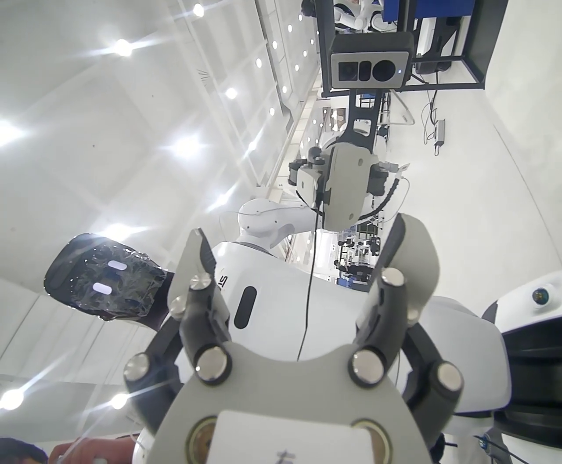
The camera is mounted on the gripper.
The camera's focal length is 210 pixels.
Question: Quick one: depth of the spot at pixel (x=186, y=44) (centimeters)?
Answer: Around 360.5 centimeters

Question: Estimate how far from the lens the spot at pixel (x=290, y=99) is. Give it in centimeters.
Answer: Around 627.1 centimeters

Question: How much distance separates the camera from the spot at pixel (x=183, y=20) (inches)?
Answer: Around 135.8 inches

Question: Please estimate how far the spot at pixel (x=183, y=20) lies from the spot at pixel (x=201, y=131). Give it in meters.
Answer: Around 1.910 meters

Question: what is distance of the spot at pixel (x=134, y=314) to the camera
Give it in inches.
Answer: Around 17.0 inches

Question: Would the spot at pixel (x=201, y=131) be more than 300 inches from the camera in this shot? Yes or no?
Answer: No

